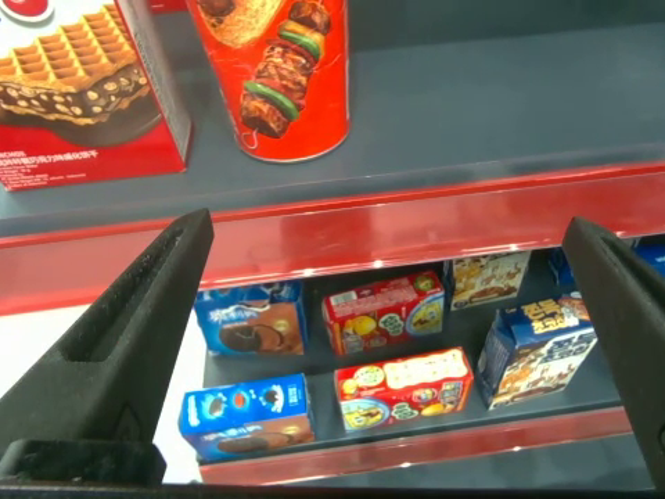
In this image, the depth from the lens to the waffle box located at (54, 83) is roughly 18.8 cm.
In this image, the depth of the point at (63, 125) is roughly 20.2 cm.
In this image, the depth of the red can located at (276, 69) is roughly 19.2 cm.
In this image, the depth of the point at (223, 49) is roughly 18.7 cm.
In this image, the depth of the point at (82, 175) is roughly 22.2 cm.
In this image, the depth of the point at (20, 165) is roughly 21.5 cm.
